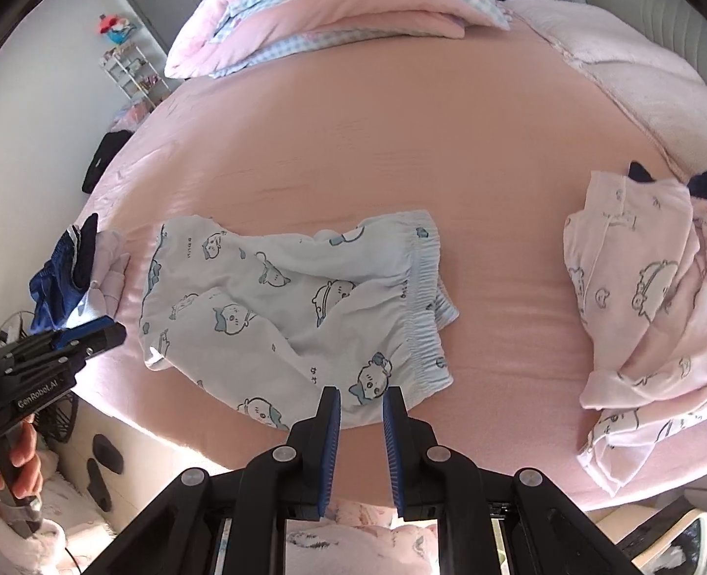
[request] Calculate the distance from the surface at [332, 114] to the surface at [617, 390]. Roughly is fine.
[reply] 45 centimeters
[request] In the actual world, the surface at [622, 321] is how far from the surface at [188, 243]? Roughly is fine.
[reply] 39 centimeters
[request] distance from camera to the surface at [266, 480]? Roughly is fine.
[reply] 6 centimeters
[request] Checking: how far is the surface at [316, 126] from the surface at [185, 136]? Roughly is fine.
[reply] 42 centimeters
